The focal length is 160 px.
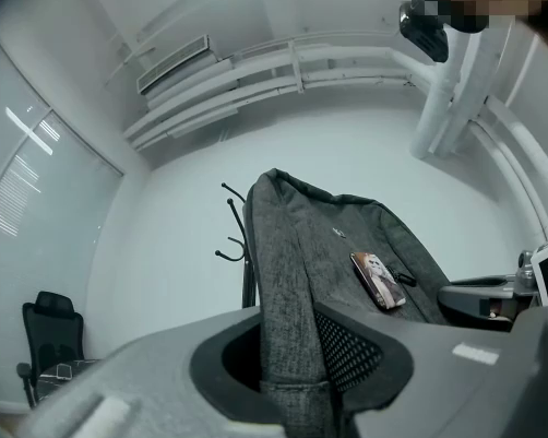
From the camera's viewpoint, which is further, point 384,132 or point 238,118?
point 238,118

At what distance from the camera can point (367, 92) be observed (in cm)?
142.7

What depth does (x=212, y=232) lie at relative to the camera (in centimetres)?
109.7

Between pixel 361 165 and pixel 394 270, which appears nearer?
pixel 394 270

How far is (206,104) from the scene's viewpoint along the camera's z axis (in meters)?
1.357

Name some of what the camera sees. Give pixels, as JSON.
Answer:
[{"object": "grey fabric", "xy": [286, 362]}]

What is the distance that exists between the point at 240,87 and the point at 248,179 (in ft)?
2.828

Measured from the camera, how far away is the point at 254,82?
1.271 m

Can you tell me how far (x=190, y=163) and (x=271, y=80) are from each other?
112.1 centimetres

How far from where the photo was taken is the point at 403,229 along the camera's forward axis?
21.4cm

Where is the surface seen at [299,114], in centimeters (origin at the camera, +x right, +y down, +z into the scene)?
(23.2, -105.5, 148.4)

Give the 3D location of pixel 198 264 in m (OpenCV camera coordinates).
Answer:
(-0.493, 0.290, 1.011)

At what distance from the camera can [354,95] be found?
4.725 ft

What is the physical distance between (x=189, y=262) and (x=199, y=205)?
45.0 centimetres

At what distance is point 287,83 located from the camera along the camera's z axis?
118.6 cm

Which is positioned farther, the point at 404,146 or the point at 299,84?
the point at 299,84

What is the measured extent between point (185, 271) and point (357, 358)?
1.189 metres

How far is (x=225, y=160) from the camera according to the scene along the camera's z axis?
1.450m
